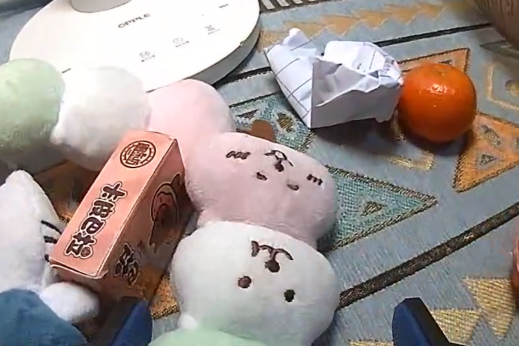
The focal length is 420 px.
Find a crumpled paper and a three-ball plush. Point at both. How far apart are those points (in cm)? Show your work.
Crumpled paper: at (343, 76), depth ~ 16.6 cm
Three-ball plush: at (246, 326), depth ~ 11.1 cm
Offset across the image ~ 9.2 cm
Depth offset = 16.6 - 11.1 = 5.5 cm
Total distance = sqrt(offset across the image**2 + depth offset**2) = sqrt(9.2**2 + 5.5**2) = 10.7 cm
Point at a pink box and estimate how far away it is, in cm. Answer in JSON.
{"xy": [119, 226], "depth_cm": 11.6}
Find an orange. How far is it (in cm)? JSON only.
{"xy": [436, 92], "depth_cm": 17.4}
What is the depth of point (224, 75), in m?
0.22
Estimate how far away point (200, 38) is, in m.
0.22
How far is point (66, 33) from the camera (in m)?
0.22
